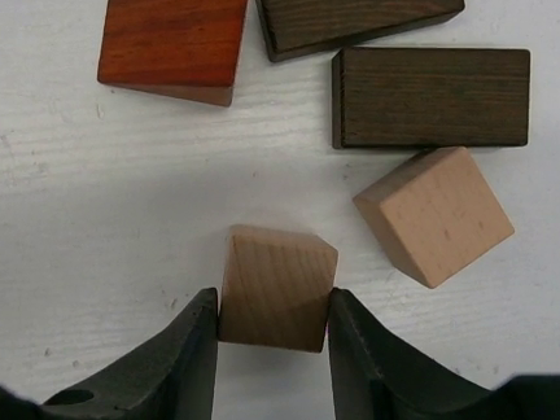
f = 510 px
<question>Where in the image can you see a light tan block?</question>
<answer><274, 288></answer>
